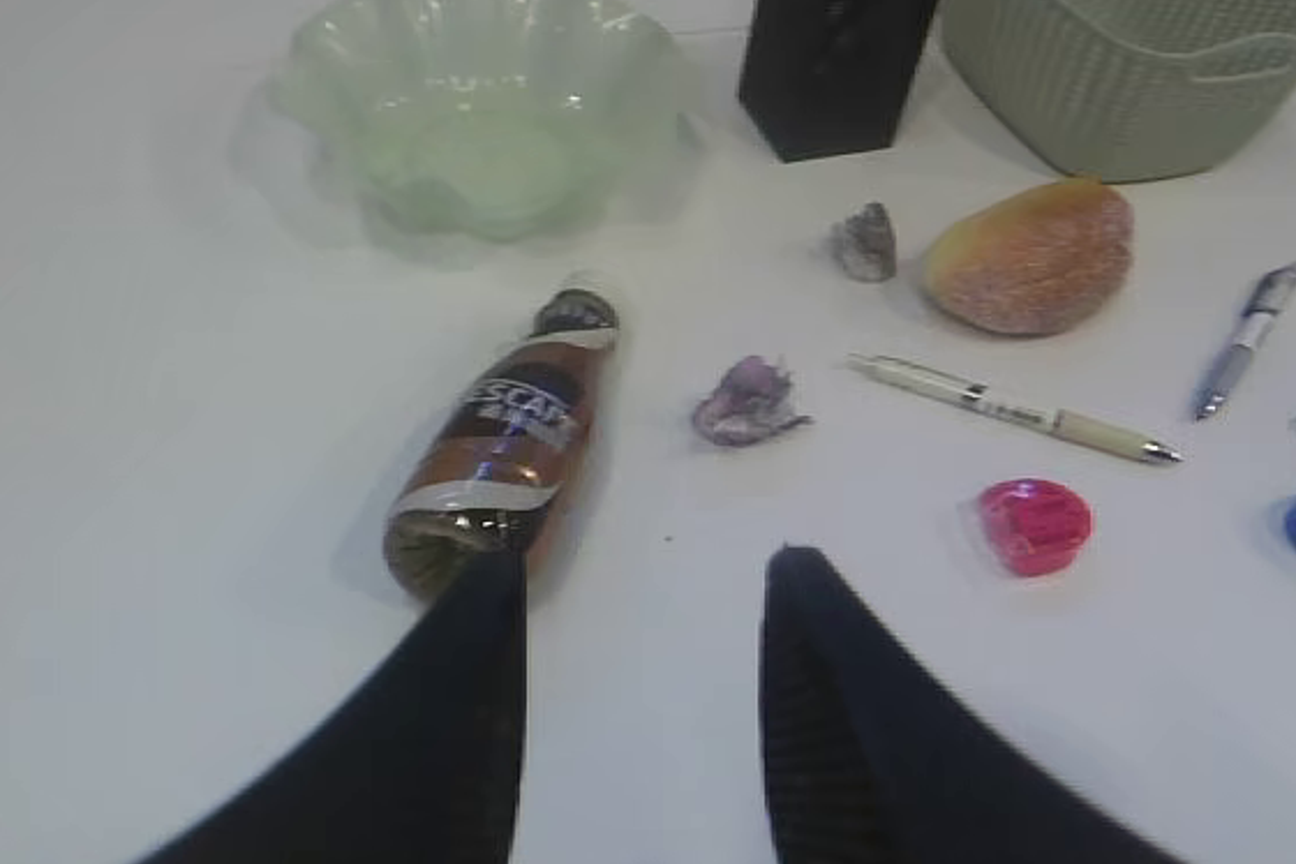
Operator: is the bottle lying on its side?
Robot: yes, it is
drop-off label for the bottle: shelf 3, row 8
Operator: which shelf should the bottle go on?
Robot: it should go on shelf 3.
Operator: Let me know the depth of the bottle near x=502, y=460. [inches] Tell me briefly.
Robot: The bottle near x=502, y=460 sits 15.9 inches from the camera.
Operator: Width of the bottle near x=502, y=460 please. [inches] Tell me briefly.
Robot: The real width of the bottle near x=502, y=460 is roughly 2.0 inches.
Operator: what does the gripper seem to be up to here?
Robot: picking up or sorting tabletop items
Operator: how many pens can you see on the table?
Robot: there are two pens.
